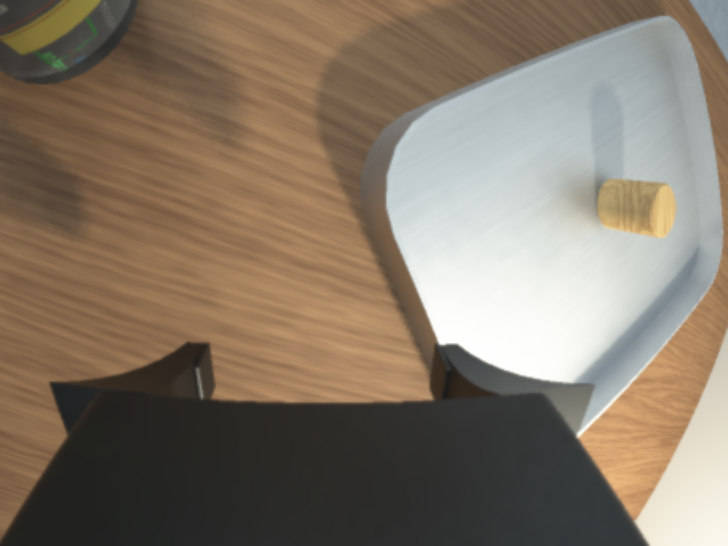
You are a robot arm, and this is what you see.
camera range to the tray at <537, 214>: 22.5 centimeters.
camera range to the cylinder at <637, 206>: 21.4 centimeters.
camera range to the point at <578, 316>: 25.7 centimeters.
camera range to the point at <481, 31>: 19.3 centimeters.
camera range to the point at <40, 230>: 13.9 centimeters.
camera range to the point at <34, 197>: 13.6 centimeters.
